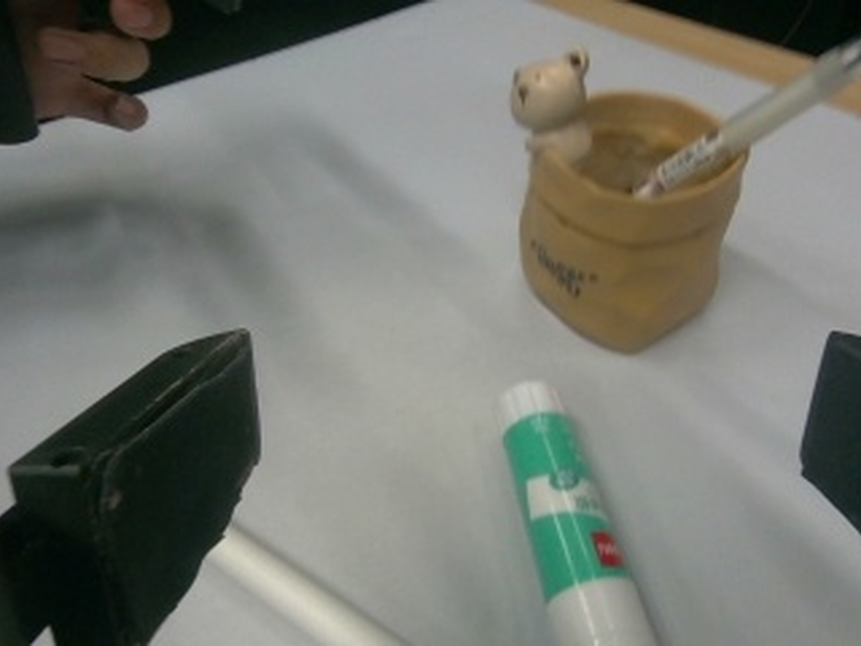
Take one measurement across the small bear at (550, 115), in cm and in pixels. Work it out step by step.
Actual span ~ 2.9 cm
Endpoints: (549, 61), (552, 150)
Span in the image = sqrt((552 - 549)**2 + (150 - 61)**2) = 89 px
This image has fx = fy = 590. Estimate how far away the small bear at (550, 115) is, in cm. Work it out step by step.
Depth = focal length * actual span / span in the image = 590 * 2.9 / 89 = 19.2 cm
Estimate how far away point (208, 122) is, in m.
0.434
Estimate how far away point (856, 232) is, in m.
0.279
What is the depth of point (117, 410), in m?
0.065
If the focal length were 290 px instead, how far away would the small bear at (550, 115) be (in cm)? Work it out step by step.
Depth = focal length * actual span / span in the image = 290 * 2.9 / 89 = 9.4 cm
